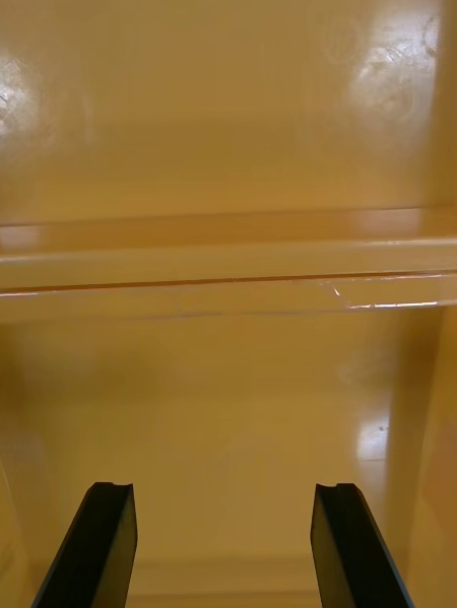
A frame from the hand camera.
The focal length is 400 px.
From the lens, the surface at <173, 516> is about thirty centimetres away.
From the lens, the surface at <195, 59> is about twenty centimetres away.
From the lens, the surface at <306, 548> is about thirty-two centimetres away.
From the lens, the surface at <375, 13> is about twenty centimetres away.
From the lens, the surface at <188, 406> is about twenty-seven centimetres away.
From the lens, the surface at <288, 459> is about twenty-nine centimetres away.
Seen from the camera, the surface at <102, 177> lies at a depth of twenty-two centimetres.
